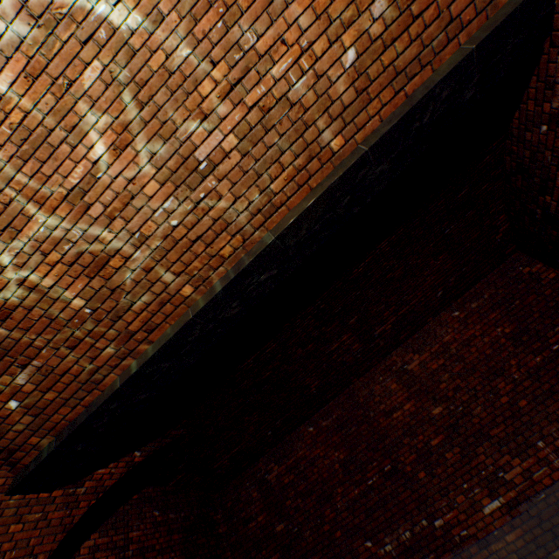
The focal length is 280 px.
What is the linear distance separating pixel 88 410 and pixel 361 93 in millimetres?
4607

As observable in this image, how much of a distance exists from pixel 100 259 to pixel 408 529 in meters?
6.52

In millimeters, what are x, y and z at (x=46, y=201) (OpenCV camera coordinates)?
(-1918, -644, 2303)

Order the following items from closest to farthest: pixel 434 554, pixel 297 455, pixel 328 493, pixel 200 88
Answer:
pixel 200 88, pixel 434 554, pixel 328 493, pixel 297 455

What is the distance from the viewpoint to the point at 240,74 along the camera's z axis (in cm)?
228

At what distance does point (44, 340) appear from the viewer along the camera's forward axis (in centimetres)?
291

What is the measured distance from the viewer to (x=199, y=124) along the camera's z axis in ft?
7.75

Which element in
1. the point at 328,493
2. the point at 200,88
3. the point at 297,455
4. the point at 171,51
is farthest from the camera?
the point at 297,455

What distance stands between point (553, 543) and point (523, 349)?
2.82m

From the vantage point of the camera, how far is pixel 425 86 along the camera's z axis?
8.73ft

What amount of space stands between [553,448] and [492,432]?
30.4 inches

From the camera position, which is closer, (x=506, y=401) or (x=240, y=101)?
(x=240, y=101)

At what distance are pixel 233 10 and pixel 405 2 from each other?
4.84ft

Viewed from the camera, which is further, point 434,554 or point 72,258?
point 434,554

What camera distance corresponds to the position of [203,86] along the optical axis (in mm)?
2240

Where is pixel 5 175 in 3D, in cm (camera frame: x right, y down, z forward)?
(-207, -79, 212)

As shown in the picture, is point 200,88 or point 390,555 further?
point 390,555

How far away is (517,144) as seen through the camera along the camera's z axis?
4020 mm

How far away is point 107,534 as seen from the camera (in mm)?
5027

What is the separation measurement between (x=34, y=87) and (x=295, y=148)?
1985 millimetres

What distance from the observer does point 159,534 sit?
223 inches

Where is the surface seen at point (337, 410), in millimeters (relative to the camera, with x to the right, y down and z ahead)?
(1361, 3079, 6547)

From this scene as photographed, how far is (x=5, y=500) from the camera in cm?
362
